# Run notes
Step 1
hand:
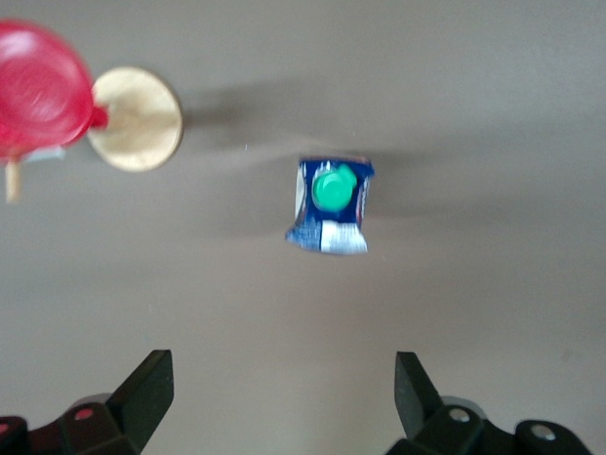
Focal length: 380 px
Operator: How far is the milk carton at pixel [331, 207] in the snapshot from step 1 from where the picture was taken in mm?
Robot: That's 305 mm.
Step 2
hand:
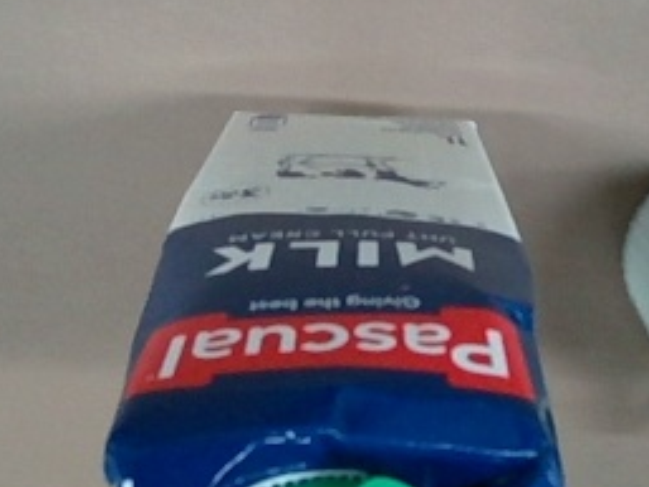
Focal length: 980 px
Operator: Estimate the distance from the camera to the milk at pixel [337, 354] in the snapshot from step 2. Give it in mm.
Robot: It's roughly 138 mm from the lens.
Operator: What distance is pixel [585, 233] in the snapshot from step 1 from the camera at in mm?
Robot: Roughly 501 mm.
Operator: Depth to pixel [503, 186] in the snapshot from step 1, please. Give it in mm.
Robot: Somewhere near 492 mm.
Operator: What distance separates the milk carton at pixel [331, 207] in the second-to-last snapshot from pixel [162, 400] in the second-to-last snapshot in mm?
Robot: Just about 197 mm.
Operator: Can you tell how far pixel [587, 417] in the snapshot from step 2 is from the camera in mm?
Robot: The camera is 382 mm from pixel [587, 417] in the snapshot from step 2.
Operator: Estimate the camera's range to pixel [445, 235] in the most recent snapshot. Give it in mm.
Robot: Approximately 179 mm.
